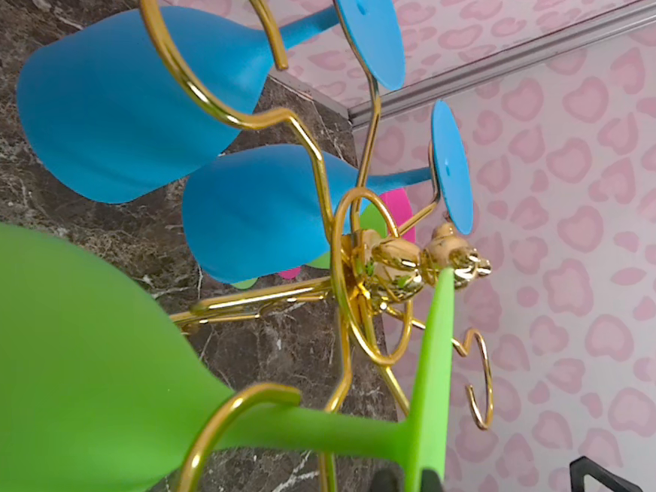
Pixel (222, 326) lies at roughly 55.1 cm from the camera.
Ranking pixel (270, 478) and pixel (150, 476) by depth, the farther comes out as pixel (270, 478).
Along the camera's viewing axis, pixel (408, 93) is 91.1 cm out.
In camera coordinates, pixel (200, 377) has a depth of 13.4 cm.
